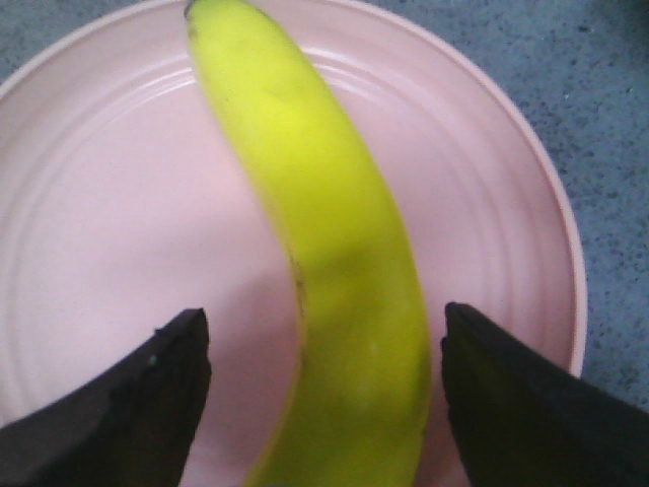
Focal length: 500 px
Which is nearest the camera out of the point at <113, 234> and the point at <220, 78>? Of the point at <113, 234> and the point at <220, 78>, the camera is closer to the point at <220, 78>.
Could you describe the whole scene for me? A yellow-green banana lies on a round pink plate, which rests on a speckled grey-blue surface. Two dark gripper fingers reach in from the bottom of the view, one on either side of the fruit.
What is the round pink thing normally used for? It is a plate, normally used for serving food.
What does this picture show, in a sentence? It shows a banana on a pink plate with a pair of black gripper fingers around its lower part.
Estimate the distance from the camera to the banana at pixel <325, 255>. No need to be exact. Judging by eye, the banana at pixel <325, 255> is 13 centimeters from the camera.
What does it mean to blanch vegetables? Boiling them briefly, then cooling them quickly.
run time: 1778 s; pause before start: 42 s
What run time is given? The run time is 1778 s.
